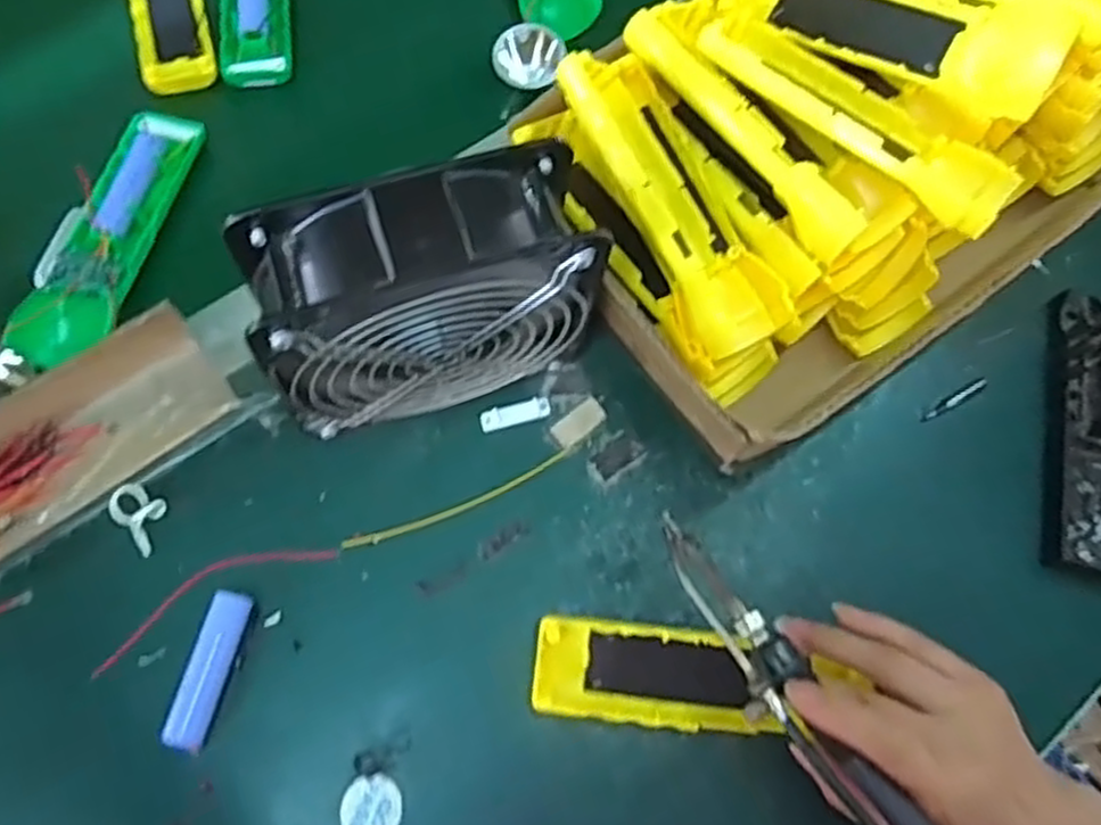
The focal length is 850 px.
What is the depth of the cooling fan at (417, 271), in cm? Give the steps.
Edges: (246, 336), (610, 243)
True size ≈ 17.6 cm
Size in pixels = √((610 − 246)² + (336 − 243)²) = 376 px
Distance from the camera = focal length × true size ÷ size in pixels = 850 × 17.6 ÷ 376 = 39.8 cm
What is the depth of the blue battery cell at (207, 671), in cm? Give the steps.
Edges: (237, 591), (176, 750)
True size ≈ 7.9 cm
Size in pixels = √((237 − 176)² + (750 − 591)²) = 170 px
Distance from the camera = focal length × true size ÷ size in pixels = 850 × 7.9 ÷ 170 = 39.5 cm
